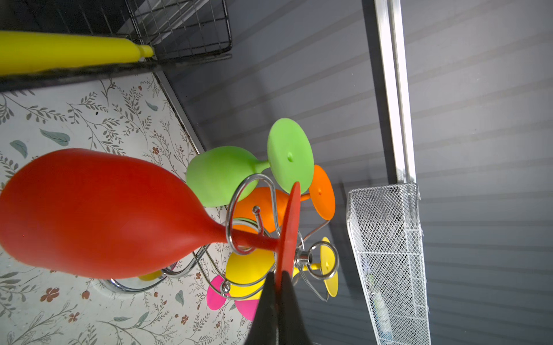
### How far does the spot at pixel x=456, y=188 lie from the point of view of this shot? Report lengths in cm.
36

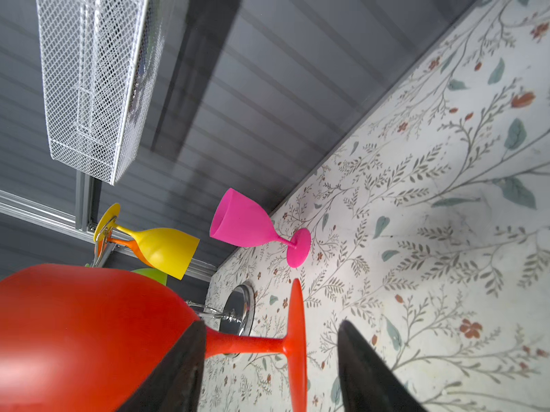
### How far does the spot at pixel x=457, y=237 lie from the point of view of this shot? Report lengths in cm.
22

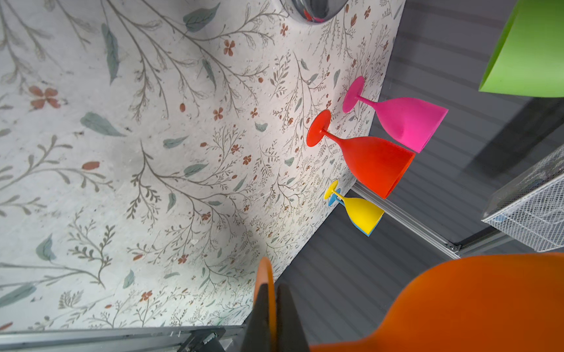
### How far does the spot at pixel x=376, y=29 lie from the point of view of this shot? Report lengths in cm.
40

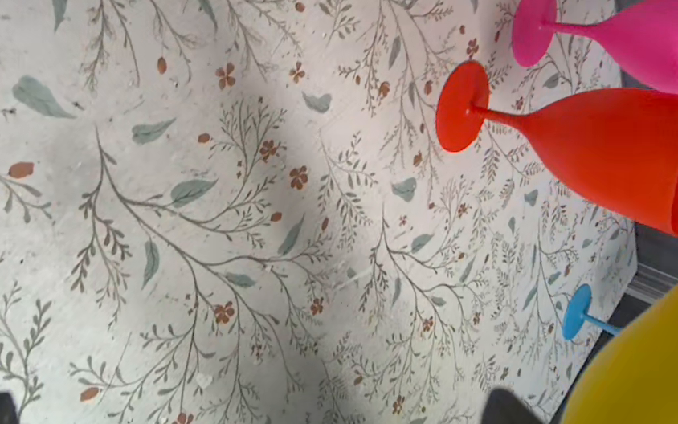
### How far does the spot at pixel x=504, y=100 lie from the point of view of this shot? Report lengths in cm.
53

